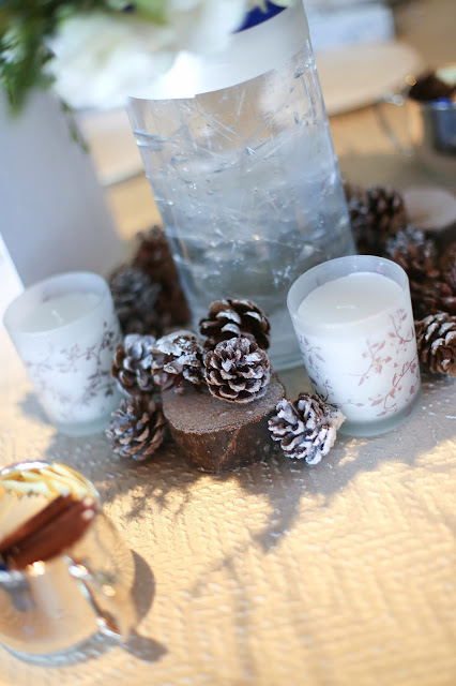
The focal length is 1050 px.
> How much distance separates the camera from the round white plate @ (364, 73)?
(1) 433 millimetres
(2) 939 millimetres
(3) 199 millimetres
2
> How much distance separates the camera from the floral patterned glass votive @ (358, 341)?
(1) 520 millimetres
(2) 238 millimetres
1
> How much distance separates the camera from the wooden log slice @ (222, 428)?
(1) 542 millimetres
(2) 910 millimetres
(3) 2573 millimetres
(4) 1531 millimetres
1
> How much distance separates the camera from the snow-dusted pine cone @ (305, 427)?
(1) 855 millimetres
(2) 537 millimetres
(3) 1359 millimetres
2
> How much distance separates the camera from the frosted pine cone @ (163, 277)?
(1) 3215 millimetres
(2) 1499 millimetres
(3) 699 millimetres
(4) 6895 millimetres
3
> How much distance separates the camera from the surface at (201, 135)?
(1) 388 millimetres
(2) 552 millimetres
2
